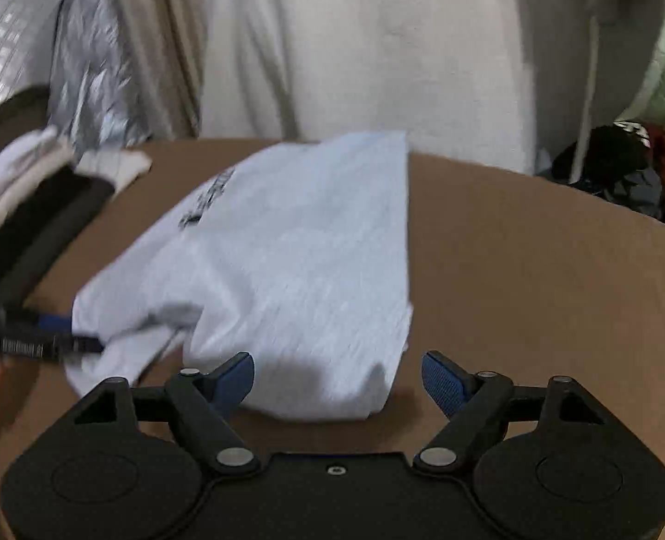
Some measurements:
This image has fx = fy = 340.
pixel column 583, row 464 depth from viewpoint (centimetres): 4.5
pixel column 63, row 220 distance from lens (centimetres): 41.6
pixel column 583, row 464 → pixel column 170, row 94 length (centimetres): 140.0
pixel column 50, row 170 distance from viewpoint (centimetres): 40.7
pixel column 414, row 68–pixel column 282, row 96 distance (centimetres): 31.0
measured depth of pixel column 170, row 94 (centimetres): 106.7
